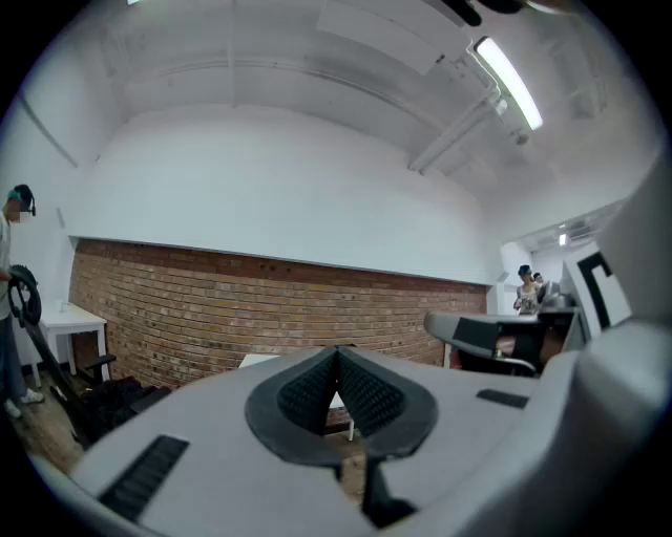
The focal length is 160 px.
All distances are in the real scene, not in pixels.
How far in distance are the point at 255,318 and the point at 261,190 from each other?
0.944 metres

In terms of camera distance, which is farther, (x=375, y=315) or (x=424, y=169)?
(x=424, y=169)

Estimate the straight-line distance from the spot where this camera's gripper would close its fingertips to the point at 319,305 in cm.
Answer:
111.5

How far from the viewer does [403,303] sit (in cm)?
145.0

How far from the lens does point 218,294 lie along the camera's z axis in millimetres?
972

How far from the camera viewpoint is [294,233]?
3.547 ft

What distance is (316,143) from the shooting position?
1311mm

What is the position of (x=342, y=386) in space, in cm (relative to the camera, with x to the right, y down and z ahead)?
(0.4, 8.2, 9.5)

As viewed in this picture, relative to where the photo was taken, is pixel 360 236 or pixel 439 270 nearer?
pixel 360 236

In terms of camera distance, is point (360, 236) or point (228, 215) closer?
point (228, 215)

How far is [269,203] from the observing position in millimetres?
1058

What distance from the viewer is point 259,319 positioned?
103.5 centimetres

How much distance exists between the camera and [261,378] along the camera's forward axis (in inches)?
2.44

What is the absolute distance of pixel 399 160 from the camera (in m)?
1.676

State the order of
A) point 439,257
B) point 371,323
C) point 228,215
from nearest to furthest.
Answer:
point 228,215 < point 371,323 < point 439,257

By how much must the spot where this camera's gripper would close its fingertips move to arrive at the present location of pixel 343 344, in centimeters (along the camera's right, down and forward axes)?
(4.9, 55.1, 108.2)

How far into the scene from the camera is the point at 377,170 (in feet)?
4.891

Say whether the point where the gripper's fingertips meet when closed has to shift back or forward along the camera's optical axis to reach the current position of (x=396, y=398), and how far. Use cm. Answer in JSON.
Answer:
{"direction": "back", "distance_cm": 5.6}

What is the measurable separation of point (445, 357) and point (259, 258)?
220.3 cm

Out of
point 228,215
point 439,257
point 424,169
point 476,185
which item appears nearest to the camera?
point 228,215

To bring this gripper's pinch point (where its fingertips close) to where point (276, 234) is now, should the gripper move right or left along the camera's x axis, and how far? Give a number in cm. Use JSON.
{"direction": "left", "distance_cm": 42.0}

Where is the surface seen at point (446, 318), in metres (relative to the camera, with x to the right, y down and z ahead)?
(0.094, 0.042, 0.117)

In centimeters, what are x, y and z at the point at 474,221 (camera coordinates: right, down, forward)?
(226.8, -78.2, 208.1)

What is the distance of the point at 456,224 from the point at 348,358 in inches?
96.75

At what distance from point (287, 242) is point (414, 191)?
154.5 cm

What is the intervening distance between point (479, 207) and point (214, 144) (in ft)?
13.336

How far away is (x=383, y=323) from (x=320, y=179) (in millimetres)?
1366
